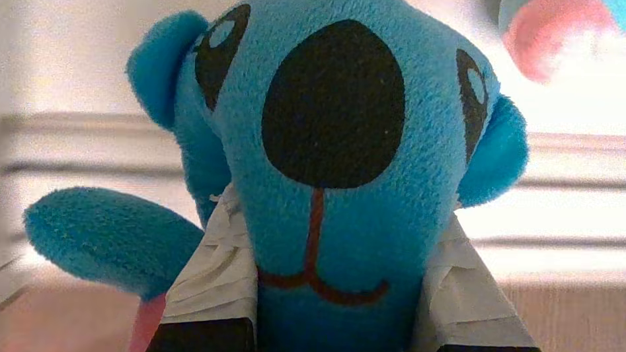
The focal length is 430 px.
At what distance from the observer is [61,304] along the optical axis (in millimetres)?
312

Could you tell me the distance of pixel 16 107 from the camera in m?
0.205

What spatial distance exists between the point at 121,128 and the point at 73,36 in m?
0.053

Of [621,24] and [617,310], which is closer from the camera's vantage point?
[621,24]

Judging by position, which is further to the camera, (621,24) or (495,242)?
(495,242)

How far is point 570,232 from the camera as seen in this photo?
0.973 feet

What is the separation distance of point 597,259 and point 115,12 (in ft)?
1.128

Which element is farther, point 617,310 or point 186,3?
point 617,310

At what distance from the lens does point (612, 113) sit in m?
0.281

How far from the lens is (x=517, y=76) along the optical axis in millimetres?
264

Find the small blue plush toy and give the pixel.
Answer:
(338, 153)

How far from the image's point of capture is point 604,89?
276 mm

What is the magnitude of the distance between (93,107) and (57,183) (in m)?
0.051

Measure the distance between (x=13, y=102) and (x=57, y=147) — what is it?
0.039 metres

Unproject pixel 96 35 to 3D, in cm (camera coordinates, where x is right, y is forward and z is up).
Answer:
(-11.7, 22.7, 7.6)

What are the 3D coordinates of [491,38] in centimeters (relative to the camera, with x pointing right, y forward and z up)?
(10.3, 25.8, 7.9)

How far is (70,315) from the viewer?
31.4 centimetres

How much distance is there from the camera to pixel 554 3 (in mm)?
210
